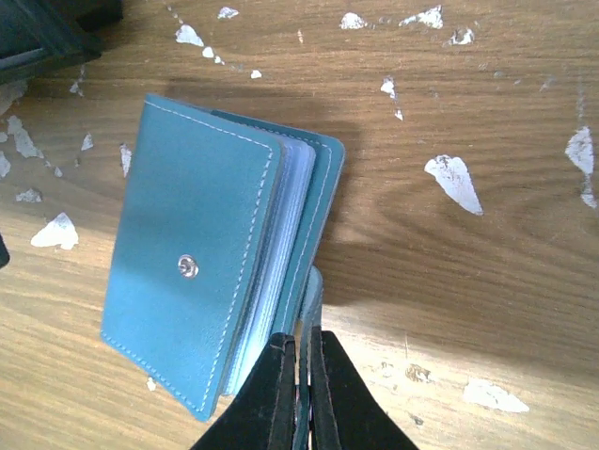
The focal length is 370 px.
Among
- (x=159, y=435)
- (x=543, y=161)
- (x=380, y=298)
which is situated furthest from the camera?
(x=159, y=435)

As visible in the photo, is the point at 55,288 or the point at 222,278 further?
the point at 55,288

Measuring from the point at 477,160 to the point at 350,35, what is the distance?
2.32 inches

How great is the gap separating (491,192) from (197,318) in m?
0.104

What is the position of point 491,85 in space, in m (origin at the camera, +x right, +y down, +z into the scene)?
(0.058, -0.042, 0.110)

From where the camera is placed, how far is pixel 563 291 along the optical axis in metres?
0.108

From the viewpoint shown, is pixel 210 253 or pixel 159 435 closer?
pixel 210 253

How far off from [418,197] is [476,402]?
70 millimetres

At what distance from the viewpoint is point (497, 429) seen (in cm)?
11.8

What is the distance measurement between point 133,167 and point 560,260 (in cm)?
14.6

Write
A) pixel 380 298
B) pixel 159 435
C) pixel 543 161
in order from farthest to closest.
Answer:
1. pixel 159 435
2. pixel 380 298
3. pixel 543 161

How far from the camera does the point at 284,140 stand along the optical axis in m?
0.108

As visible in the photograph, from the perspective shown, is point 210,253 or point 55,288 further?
point 55,288

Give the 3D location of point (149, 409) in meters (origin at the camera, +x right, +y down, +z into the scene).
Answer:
(-0.071, 0.087, 0.173)

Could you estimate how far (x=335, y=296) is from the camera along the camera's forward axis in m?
0.134

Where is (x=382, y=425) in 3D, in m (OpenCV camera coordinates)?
(0.012, 0.029, 0.053)

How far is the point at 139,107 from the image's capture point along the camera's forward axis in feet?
0.520

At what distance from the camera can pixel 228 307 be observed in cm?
11.8

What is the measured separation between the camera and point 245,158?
11.0 cm

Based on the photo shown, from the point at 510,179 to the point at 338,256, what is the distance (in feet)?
0.197

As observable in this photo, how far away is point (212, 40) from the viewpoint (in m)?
0.142

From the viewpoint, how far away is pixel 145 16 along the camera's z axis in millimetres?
153

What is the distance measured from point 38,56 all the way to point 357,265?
0.138m
